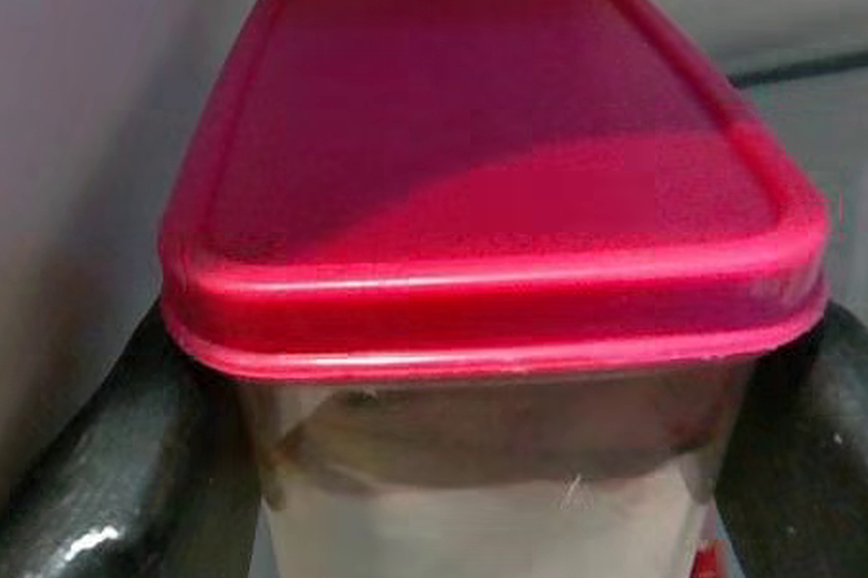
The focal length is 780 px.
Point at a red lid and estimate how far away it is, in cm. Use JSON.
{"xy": [461, 171], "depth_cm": 7.0}
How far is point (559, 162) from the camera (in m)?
0.071
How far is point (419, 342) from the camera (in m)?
0.061
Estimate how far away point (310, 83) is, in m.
0.087
